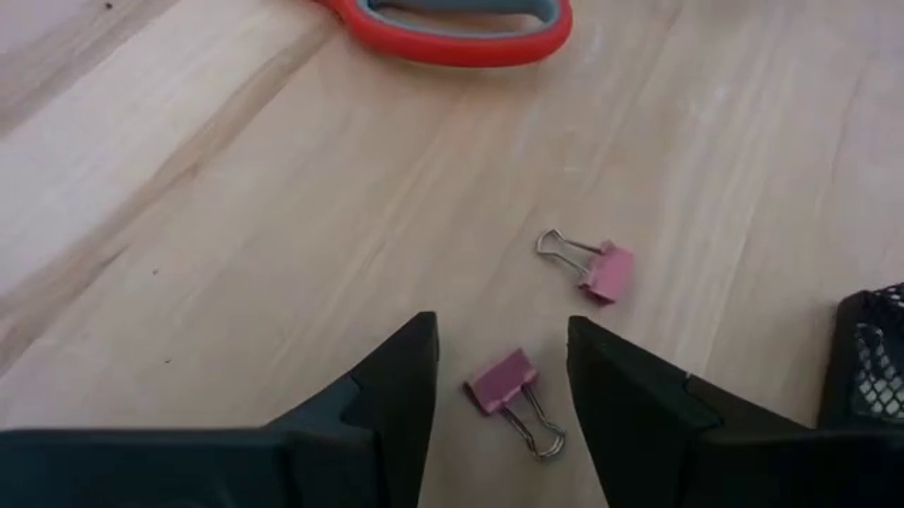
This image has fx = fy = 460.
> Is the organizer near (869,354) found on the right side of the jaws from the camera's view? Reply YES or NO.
YES
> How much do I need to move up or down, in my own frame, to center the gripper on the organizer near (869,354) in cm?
down: 0.3
